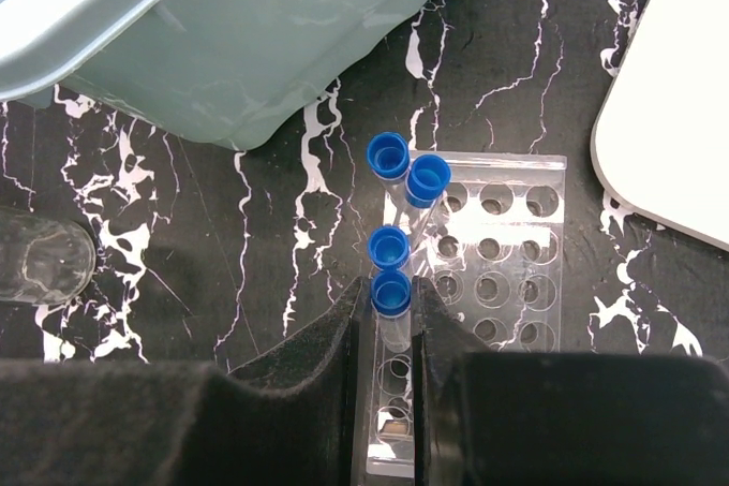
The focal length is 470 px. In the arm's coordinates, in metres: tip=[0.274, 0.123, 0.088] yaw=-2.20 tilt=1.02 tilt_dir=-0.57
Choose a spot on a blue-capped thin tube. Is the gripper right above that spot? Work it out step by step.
Blue-capped thin tube: at (392, 293)
Spot straight below the gripper: (390, 288)
Error right in the image ≈ 0.002 m
Error up in the image ≈ -0.002 m
Image right, in the arm's axes = (cos(yaw), sin(yaw)) = (cos(-2.20), sin(-2.20)) = (-0.589, -0.808)
Image up, in the arm's axes = (-sin(yaw), cos(yaw)) = (0.808, -0.589)
Move = error right × image right + error up × image up = 0.002 × (-0.589, -0.808) + (-0.002) × (0.808, -0.589) = (-0.003, 0.000) m
Goal = tip + move = (0.274, 0.123) + (-0.003, 0.000) = (0.271, 0.123) m
Length of the move = √((-0.003)² + 0.000²) = 0.003 m
Lined up (within 0.02 m)? 0.003 < 0.02, so yes
